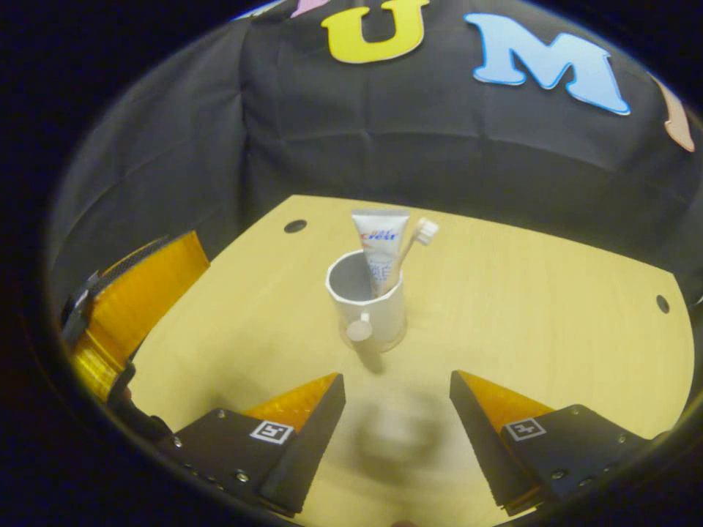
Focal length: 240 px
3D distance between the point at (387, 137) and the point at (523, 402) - 661 mm
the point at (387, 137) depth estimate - 544 mm
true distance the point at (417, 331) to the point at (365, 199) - 545 mm
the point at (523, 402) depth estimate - 74 mm
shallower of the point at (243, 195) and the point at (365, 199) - the point at (365, 199)
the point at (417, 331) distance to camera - 273 mm
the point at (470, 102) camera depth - 366 mm
